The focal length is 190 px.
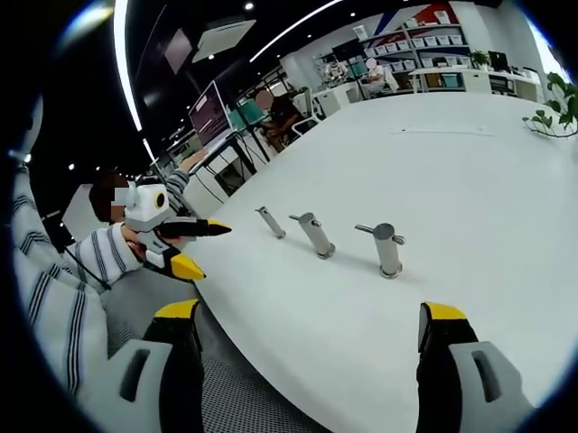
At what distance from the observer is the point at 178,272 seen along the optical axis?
196 mm

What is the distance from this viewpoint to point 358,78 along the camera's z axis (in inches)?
118.00

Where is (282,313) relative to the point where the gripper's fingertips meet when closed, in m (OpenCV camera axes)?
(-0.027, 0.051, 0.086)

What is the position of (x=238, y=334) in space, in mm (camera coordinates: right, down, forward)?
(-83, 151, 212)

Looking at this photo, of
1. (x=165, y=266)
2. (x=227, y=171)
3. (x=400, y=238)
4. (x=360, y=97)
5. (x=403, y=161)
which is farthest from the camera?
(x=360, y=97)

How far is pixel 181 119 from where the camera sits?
403.3 centimetres

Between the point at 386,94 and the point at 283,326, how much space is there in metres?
4.649

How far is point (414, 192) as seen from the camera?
0.253 m

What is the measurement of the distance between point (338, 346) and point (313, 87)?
6.351m

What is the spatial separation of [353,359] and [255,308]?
14.9 cm

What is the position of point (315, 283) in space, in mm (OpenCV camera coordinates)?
(17, 77, 224)

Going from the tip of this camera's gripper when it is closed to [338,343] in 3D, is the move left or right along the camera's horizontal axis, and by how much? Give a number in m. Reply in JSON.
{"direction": "right", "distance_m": 0.032}

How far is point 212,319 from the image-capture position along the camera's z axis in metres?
0.269

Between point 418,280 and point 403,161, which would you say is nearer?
point 418,280

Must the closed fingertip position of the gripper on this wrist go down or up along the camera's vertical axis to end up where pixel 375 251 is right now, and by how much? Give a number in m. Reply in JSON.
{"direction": "up", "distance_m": 0.025}

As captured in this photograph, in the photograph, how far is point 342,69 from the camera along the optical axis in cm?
327.1

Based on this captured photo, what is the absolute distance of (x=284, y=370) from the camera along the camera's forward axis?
153 mm

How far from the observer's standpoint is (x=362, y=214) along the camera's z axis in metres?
0.275

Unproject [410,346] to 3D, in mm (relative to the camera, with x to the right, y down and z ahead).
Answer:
(95, 111, 120)

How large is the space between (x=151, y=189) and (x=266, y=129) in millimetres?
2145

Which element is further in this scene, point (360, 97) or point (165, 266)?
point (360, 97)

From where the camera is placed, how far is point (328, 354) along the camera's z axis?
15.1cm

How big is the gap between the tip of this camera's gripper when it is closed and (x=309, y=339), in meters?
0.078

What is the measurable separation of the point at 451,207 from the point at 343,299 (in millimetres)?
188

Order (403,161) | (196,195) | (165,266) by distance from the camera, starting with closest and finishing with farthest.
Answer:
(165,266), (403,161), (196,195)

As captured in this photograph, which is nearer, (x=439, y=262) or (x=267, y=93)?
(x=439, y=262)

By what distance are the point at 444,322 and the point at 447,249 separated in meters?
0.140
